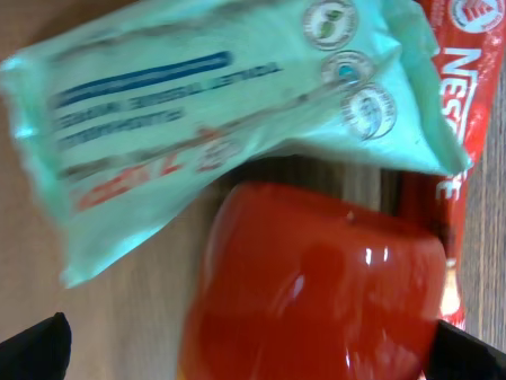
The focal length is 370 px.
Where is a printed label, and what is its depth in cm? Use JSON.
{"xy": [330, 16], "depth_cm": 9.5}
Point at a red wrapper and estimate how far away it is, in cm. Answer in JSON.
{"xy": [470, 23], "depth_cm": 10.2}
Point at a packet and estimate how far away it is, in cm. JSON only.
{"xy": [193, 86], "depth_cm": 9.6}
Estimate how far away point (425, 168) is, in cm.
9.4
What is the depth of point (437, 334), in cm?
8.7
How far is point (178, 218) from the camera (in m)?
0.131
